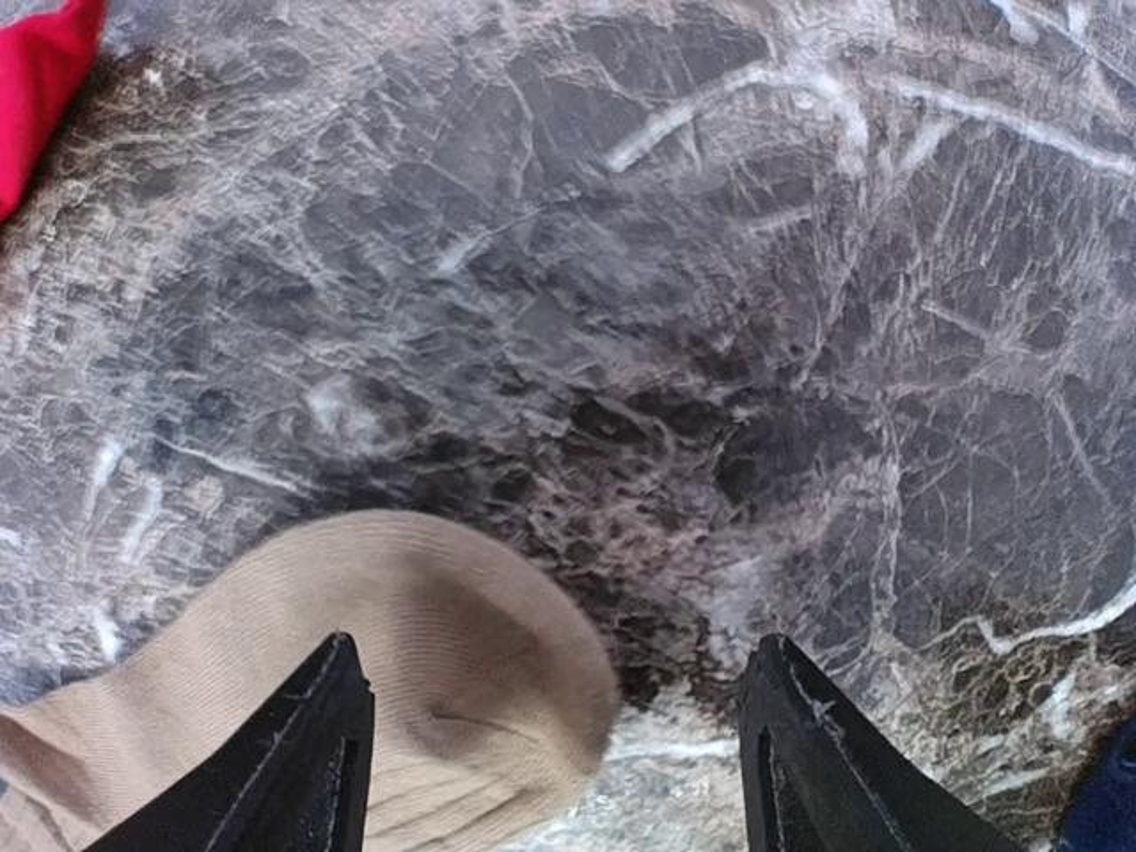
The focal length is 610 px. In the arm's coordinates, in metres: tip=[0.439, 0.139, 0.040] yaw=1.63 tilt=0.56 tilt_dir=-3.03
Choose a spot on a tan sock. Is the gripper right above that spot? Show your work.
Tan sock: at (487, 670)
Where the gripper would land: (564, 582)
Offset right in the picture ≈ -0.014 m
Offset up in the picture ≈ -0.017 m
Picture right, in the arm's axes = (cos(yaw), sin(yaw)) = (cos(1.63), sin(1.63)) = (-0.059, 0.998)
Picture up, in the arm's axes = (-sin(yaw), cos(yaw)) = (-0.998, -0.059)
Move = offset right × picture right + offset up × picture up = -0.014 × (-0.059, 0.998) + (-0.017) × (-0.998, -0.059) = (0.018, -0.013) m
New position = tip + move = (0.439, 0.139) + (0.018, -0.013) = (0.457, 0.126) m
Length of the move = √(0.018² + (-0.013)²) = 0.022 m
Lined up (within 0.02 m)? 0.022 ≥ 0.02, so no
